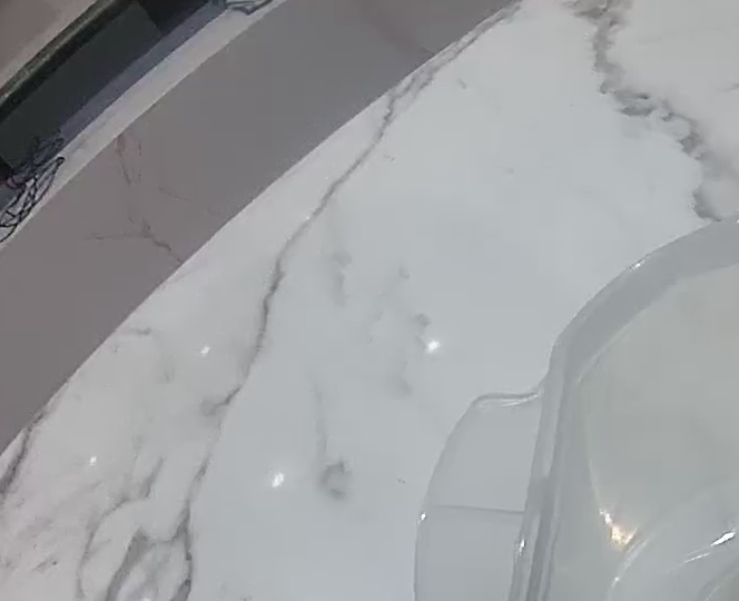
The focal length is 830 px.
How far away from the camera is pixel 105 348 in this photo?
0.481 meters

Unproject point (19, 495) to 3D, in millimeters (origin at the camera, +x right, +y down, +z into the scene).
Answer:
(-202, 98, 430)

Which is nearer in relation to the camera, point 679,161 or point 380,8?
point 679,161

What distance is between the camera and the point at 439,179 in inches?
15.31

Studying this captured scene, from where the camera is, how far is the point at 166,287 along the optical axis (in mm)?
484

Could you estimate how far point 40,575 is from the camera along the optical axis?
0.365 metres

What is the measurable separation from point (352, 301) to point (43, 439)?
0.221 meters

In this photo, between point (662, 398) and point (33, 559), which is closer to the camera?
point (662, 398)

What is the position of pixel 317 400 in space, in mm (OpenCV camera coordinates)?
(-21, 38, 325)

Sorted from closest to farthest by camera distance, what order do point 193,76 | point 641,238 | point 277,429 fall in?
1. point 641,238
2. point 277,429
3. point 193,76

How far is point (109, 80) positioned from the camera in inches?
55.21

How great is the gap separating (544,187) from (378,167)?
11.7 cm

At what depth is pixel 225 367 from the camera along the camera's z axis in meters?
0.382

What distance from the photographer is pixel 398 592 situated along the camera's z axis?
238mm

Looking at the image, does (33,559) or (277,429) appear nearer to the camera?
(277,429)

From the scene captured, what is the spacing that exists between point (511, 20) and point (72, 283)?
94.5 centimetres

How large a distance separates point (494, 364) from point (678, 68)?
0.176m

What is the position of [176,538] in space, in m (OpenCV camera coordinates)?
(-0.080, 0.091, 0.319)

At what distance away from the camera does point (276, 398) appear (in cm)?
34.1

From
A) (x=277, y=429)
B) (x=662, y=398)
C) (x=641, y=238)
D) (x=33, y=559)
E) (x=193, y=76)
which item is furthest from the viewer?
(x=193, y=76)

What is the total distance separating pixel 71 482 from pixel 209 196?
915 millimetres

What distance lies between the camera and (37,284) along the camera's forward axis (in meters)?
1.221

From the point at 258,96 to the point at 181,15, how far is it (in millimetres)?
311
